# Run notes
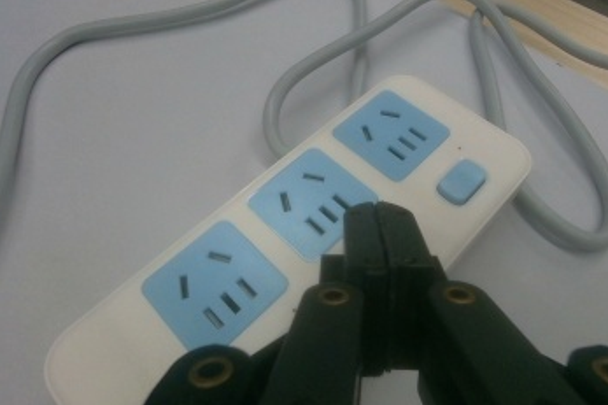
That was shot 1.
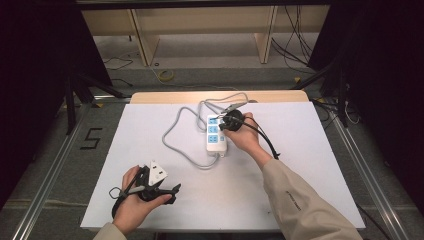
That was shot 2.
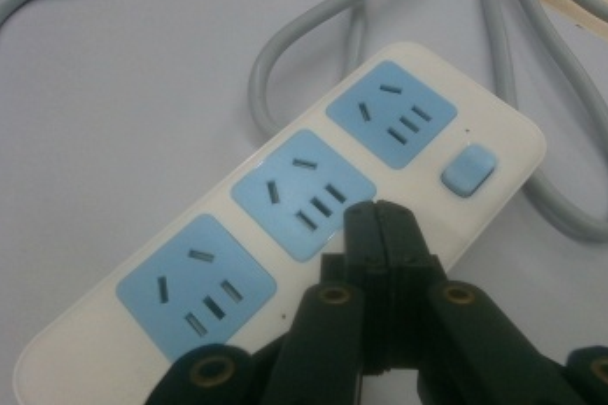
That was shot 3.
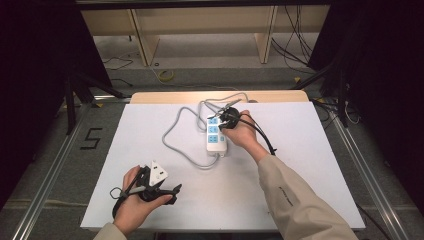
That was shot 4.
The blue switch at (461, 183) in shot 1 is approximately 1.1 centimetres in width.
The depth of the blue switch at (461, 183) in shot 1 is 13.4 centimetres.
